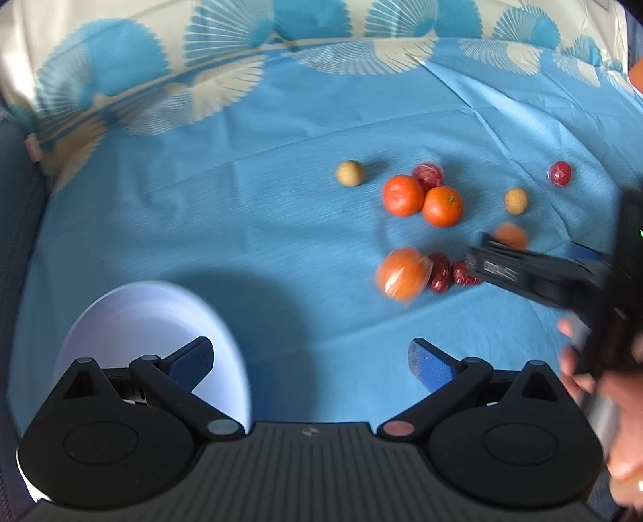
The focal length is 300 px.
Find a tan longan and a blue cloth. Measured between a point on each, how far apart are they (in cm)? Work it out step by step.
Tan longan: at (350, 172), depth ≈ 26.2 cm
Blue cloth: at (240, 200), depth ≈ 28.2 cm
Difference across the image ≈ 10.7 cm
Depth difference = 28.2 - 26.2 = 2.0 cm
Straight-line distance = √(difference across the image² + depth difference²) = √(10.7² + 2.0²) = 10.9 cm
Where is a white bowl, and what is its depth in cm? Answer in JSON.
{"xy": [152, 317], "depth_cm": 22.1}
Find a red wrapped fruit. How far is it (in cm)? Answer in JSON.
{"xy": [428, 175], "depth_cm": 24.4}
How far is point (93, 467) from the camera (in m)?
0.037
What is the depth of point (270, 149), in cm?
30.9
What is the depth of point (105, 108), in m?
0.355
